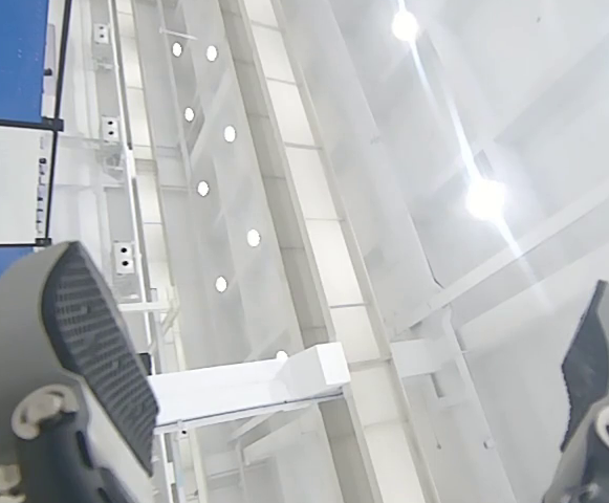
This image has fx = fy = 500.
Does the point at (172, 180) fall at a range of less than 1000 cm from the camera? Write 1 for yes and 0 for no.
1
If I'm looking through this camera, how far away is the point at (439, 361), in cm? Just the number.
431.5
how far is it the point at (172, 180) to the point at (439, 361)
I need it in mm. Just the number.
4491
